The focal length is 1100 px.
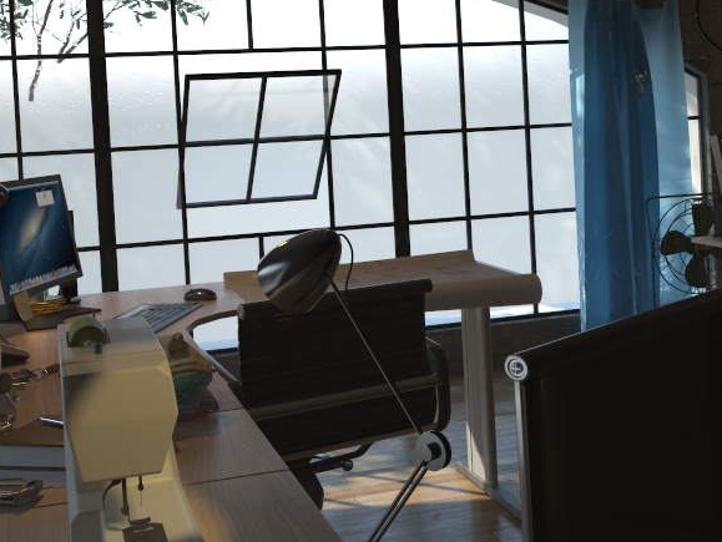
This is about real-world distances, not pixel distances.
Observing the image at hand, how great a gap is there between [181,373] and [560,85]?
49.0 ft

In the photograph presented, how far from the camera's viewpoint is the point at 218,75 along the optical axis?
4.63 meters

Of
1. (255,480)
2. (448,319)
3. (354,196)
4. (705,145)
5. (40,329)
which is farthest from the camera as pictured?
(448,319)

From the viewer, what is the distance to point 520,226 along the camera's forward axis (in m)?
15.1

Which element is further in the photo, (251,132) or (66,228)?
(251,132)

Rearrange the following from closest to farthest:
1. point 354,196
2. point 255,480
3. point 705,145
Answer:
point 255,480, point 705,145, point 354,196

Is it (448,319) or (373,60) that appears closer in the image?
(373,60)

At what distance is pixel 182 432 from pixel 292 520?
482mm

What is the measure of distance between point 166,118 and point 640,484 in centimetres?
1813

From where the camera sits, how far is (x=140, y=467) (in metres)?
1.20

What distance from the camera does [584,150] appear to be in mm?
5242

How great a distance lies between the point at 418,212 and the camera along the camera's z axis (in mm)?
16314

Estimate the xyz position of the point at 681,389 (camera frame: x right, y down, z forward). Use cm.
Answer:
(37, 14, 129)

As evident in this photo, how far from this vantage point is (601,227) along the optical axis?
531cm

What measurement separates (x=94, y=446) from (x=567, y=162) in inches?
584

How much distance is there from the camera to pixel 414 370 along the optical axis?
267 centimetres

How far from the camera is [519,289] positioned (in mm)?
3241

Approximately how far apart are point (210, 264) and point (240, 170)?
1.63 m

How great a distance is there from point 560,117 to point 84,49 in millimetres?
8539

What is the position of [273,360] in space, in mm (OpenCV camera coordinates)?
(-194, 198, 2512)

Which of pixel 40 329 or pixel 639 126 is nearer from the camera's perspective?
pixel 40 329

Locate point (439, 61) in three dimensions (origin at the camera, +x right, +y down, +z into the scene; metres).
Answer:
(1.25, -3.34, 17.31)

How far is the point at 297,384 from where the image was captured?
2.53 m
